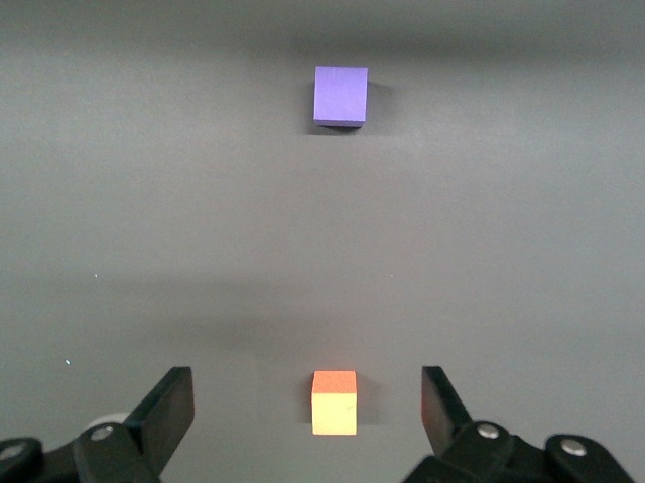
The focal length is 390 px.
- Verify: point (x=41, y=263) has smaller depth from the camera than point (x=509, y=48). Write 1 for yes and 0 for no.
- 0
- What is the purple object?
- It is a plain block.
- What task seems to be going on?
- The robot seems to be getting ready to pick up or move a block, though the exact goal isn't clear.
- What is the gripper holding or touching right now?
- The gripper doesn't appear to be holding or touching anything.
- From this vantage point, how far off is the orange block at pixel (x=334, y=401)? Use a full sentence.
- The orange block at pixel (x=334, y=401) lies at roughly 52.1cm from the camera.
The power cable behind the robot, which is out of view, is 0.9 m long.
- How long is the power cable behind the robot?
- The power cable is 0.9 m long.
